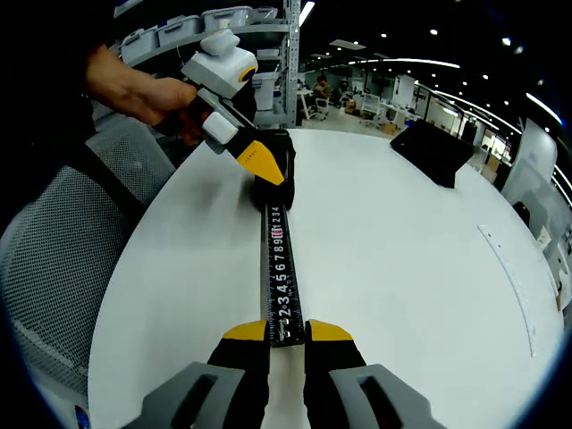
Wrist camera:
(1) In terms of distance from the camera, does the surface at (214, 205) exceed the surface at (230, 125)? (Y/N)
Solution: Y.
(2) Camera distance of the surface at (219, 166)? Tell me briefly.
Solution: Close to 31.7 centimeters.
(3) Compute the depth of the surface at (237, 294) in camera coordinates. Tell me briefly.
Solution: Looks like 14.9 centimeters.
